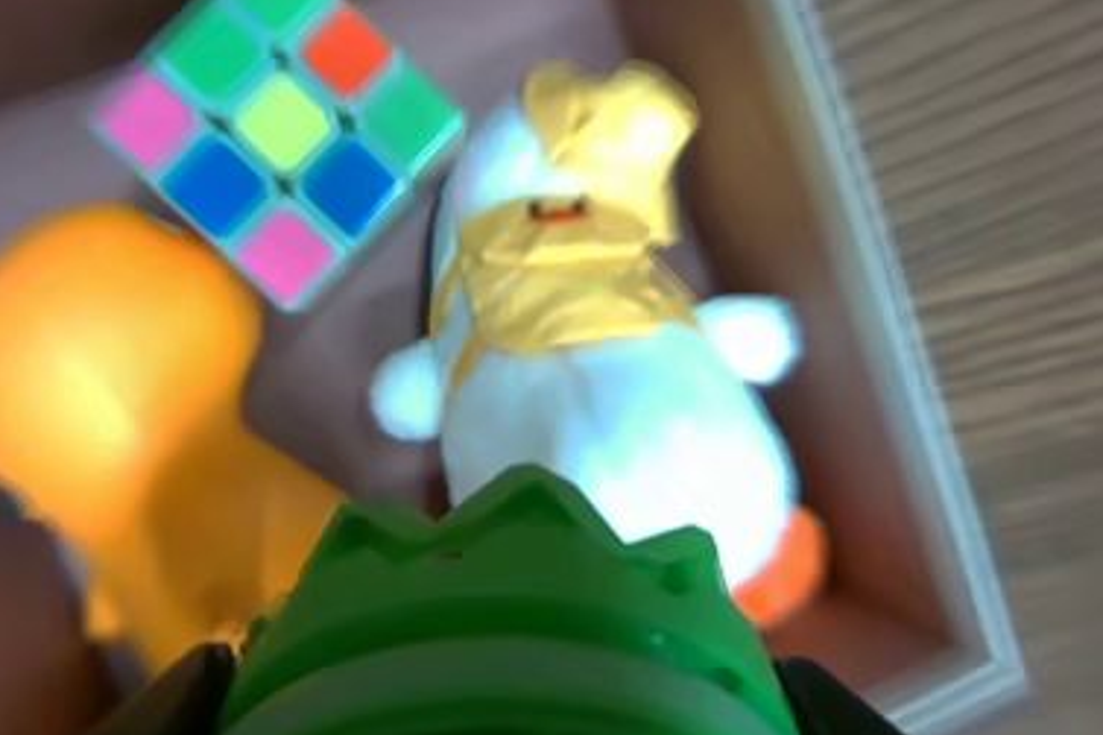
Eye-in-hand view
**I need the width of the colourful cube.**
Somewhere near 0.06 metres.

**I want the one farther from the camera, the colourful cube or the green round toy.**
The colourful cube is further.

**How far do you reckon the green round toy at (504, 713) is from the white plush duck at (583, 376)?**
Close to 0.14 metres.

**What's the depth of the white plush duck in this frame?**
Maybe 0.20 metres.

